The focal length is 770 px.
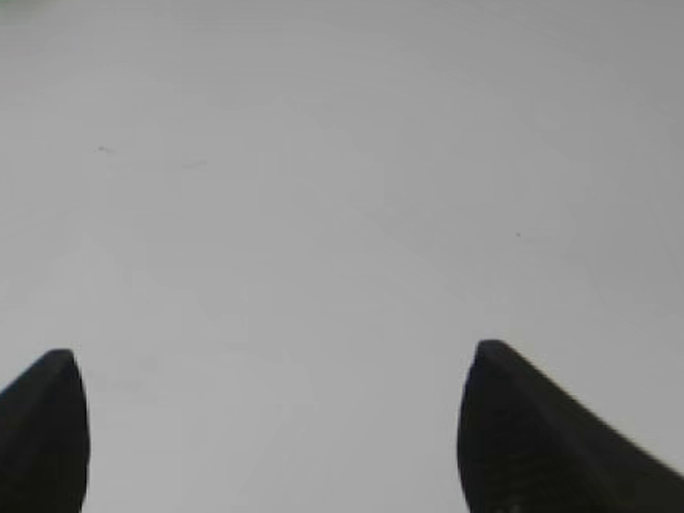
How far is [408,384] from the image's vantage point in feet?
1.237

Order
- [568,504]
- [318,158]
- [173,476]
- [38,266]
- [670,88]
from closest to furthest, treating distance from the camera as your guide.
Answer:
[568,504] < [173,476] < [38,266] < [318,158] < [670,88]

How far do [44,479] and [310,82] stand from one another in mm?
431

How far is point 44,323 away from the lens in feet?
1.261

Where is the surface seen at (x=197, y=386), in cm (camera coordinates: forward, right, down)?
(36.9, -7.0, 6.3)

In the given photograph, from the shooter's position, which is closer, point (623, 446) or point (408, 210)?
point (623, 446)

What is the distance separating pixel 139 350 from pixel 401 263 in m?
0.146

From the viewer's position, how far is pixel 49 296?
394 mm

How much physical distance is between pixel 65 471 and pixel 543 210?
14.94 inches

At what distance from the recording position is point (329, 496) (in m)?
0.342

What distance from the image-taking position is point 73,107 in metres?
0.477

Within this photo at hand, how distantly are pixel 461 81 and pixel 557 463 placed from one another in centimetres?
44.5

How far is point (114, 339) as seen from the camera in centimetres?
38.2

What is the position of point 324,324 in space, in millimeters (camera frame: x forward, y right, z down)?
(394, -9, 35)

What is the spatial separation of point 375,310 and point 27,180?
21.6 centimetres

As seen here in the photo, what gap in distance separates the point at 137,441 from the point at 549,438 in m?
0.290

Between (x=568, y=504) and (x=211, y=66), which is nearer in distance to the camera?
(x=568, y=504)

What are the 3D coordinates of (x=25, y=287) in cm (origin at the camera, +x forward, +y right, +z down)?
(39.6, -16.6, 1.6)

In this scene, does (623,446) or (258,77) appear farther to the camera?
(258,77)

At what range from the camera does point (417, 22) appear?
1.786 feet

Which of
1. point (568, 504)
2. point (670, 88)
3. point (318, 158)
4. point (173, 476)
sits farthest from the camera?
point (670, 88)

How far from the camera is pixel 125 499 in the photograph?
1.099 feet

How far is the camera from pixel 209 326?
38.9cm
